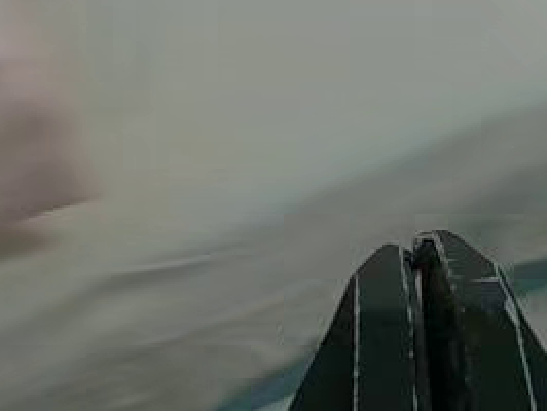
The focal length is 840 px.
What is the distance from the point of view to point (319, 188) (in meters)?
0.37

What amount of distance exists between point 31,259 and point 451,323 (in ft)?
0.95

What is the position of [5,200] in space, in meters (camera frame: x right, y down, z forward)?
(-0.097, -0.002, 0.312)

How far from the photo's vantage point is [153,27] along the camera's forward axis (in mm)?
371

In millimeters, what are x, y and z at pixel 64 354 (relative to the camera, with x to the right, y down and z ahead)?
(-89, 63, 367)

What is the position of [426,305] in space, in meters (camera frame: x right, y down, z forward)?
(0.016, 0.011, 0.088)

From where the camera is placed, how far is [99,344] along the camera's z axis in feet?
1.21

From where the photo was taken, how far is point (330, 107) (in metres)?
0.37

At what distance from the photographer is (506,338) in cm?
7.7

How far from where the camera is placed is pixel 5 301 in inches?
13.62

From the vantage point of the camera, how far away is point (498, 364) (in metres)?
0.07

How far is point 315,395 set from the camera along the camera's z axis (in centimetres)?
7.9

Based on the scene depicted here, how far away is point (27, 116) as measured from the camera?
0.931 ft
